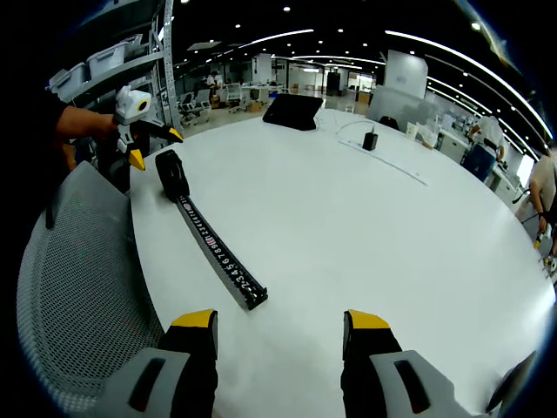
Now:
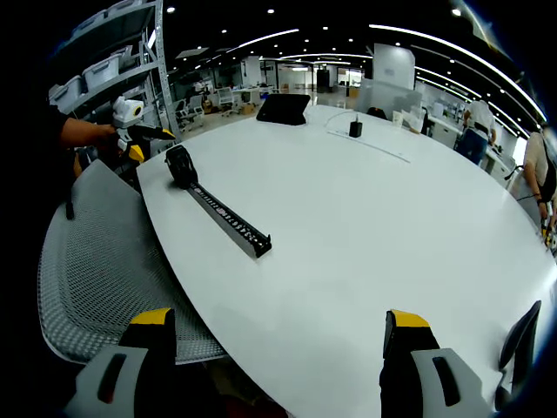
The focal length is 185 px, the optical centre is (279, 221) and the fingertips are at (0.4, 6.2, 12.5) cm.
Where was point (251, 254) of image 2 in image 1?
[243, 305]
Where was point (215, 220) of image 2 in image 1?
[203, 251]
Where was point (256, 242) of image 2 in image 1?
[249, 291]
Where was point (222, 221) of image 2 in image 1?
[210, 255]
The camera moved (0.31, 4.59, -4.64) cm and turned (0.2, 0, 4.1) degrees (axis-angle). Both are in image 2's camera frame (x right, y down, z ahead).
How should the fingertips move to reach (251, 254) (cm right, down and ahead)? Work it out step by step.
Same point in image 1: (243, 305)
Lens distortion: too large to triangulate
Depth ≈ 21.5 cm
Right of the camera ≈ -3.3 cm
Down from the camera ≈ 4.0 cm
From the fingertips = (right, down, depth) − fingertips = (-3.3, 4.0, 21.5) − (0.4, 6.2, 12.5) = (-3.7, -2.2, 9.0) cm
If I closed now, would that point be between the fingertips? no
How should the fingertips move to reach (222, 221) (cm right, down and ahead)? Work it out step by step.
Same point in image 1: (210, 255)
Lens distortion: small
With the camera's turn undone = (210, 255) rotated by (-0.2, 0, -4.1) degrees = (213, 261)
Shift in y = 261 − 221 = 40 px
Pixels from centre = 261 − 221 = 40 px
Depth = (focal length × move down − pixels from centre × move ahead) / shift = (185 × 4.59 − 40 × (-4.64)) / 40 = (849.15 − (-185.6)) / 40 = 1034.75 / 40 = 25.9 cm
Right of the camera ≈ -8.3 cm
Down from the camera ≈ 0.1 cm
From the fingertips = (right, down, depth) − fingertips = (-8.3, 0.1, 25.9) − (0.4, 6.2, 12.5) = (-8.7, -6.1, 13.4) cm
If I closed now, would that point be between the fingertips? no
